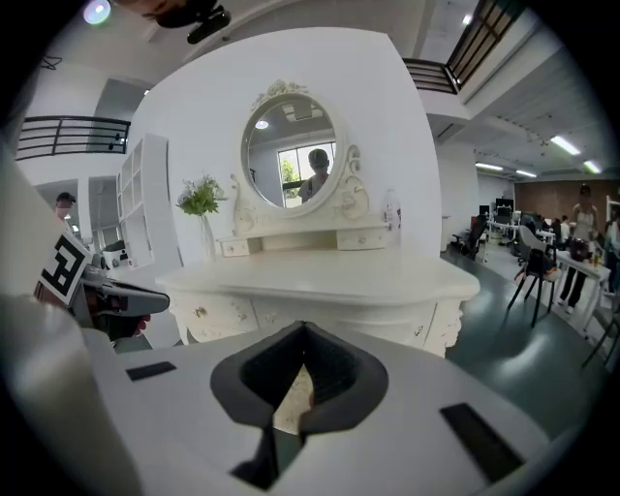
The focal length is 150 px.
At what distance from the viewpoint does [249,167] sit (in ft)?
2.143

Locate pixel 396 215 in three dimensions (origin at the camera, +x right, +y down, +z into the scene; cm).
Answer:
(31.3, -11.9, 45.8)

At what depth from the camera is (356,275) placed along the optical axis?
307 mm

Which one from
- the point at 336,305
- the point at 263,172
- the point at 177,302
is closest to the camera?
the point at 336,305

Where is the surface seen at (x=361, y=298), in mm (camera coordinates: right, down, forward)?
(90, 82, 226)

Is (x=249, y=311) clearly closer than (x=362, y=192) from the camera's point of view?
Yes

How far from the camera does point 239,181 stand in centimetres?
65.9

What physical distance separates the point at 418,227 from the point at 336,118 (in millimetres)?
574

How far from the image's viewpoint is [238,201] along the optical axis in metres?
0.691

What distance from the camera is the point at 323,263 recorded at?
414 mm

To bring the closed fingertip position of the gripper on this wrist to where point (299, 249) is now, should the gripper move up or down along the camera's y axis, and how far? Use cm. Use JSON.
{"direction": "up", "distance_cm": 5.3}

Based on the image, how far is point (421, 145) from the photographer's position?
0.447 metres

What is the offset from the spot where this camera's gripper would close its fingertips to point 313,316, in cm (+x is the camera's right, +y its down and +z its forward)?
(1.9, 7.7, 16.3)

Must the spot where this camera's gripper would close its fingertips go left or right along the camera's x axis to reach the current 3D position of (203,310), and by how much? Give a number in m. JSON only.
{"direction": "left", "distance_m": 0.306}

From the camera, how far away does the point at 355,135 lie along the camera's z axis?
0.497 m

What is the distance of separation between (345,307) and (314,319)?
0.071m

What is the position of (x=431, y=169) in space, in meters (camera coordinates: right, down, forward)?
(0.525, -0.340, 0.461)

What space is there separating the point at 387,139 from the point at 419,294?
0.609 m

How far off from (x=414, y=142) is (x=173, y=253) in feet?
6.007

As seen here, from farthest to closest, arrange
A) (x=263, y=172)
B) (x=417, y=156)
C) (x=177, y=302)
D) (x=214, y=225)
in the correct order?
(x=214, y=225) → (x=263, y=172) → (x=417, y=156) → (x=177, y=302)

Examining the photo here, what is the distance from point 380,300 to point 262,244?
2.000 feet

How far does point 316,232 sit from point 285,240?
0.503 ft

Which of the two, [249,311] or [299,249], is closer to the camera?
[249,311]

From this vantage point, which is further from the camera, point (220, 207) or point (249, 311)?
point (220, 207)

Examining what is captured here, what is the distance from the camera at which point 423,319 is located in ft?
0.683

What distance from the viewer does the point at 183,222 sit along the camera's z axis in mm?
994

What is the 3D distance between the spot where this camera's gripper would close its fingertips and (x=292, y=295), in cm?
16.8
